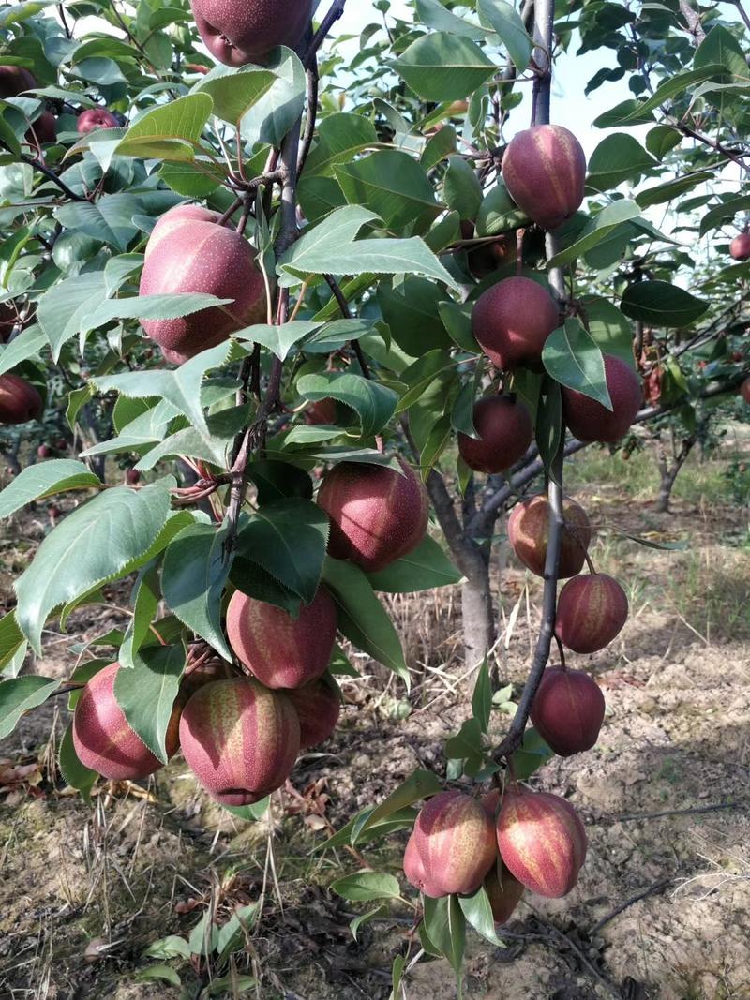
Who is nearer to the camera, the green leaf at [357, 253] or the pear cluster at [231, 706]?
Answer:
The green leaf.
What depth would a depth sensor at the camera report for the red pear at [200, 271]?
Answer:
0.599 m.
how far away is the red pear at [200, 271] from the pear cluster at [231, 706]
Answer:
0.285 m.
How far is pixel [564, 347] from me, looking through this camera?
Answer:
0.740 m.
